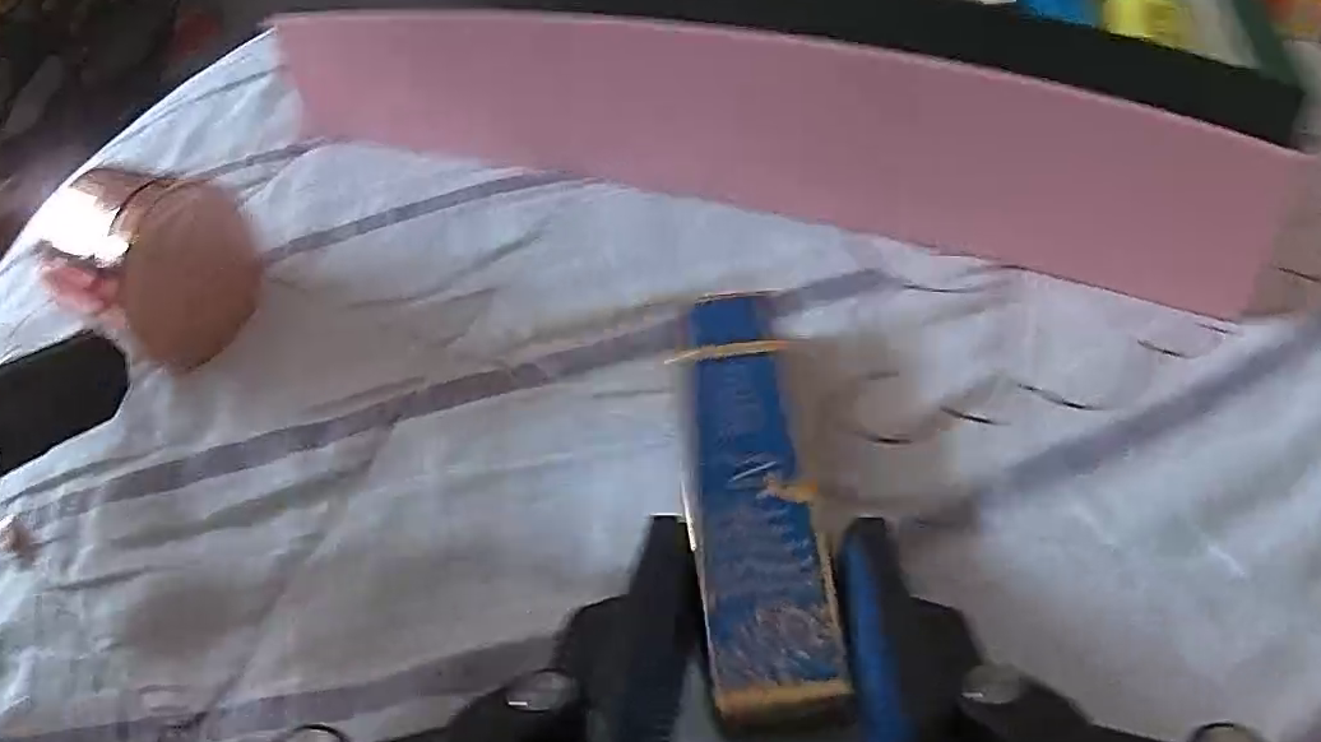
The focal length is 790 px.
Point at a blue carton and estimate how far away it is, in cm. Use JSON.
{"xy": [759, 531], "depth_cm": 11.0}
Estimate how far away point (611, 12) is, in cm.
15.6
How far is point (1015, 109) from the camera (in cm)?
14.0
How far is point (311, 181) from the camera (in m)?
0.196
